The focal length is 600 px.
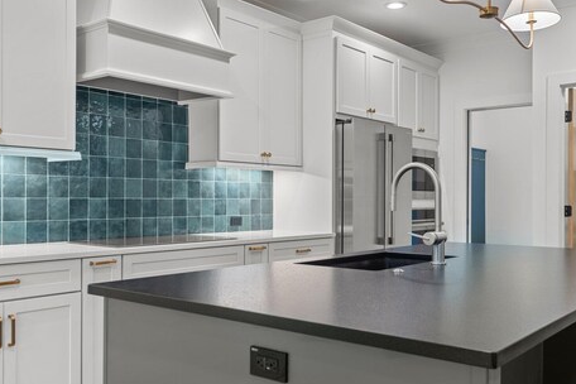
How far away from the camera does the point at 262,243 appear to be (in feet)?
12.6

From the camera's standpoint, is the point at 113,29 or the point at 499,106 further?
the point at 499,106

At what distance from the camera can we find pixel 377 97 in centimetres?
493

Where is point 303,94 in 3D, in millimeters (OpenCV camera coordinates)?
(122, -751, 4596)

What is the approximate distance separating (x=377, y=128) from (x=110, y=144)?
2085mm

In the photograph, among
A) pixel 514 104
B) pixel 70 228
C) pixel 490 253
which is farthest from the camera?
pixel 514 104

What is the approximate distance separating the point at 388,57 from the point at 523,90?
1.24 m

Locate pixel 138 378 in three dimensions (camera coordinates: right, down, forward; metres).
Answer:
(-0.41, 0.52, 1.66)

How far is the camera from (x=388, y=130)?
4812 mm

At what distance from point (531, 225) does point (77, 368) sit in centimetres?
386

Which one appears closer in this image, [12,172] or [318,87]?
[12,172]

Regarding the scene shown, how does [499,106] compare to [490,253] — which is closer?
[490,253]

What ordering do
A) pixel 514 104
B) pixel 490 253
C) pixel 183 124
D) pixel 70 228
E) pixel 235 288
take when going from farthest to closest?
pixel 514 104
pixel 183 124
pixel 70 228
pixel 490 253
pixel 235 288

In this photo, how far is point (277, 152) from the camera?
436 cm

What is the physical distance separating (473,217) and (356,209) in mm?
2754

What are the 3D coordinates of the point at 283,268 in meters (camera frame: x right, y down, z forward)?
(-0.02, 0.28, 2.16)

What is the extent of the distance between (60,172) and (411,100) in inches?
124

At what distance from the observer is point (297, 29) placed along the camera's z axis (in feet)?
14.9

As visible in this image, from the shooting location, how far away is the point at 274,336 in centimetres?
137

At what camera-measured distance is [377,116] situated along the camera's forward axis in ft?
16.2

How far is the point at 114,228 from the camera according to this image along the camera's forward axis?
3.70 m

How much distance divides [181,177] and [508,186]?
4459mm

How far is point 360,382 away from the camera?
1.21 metres
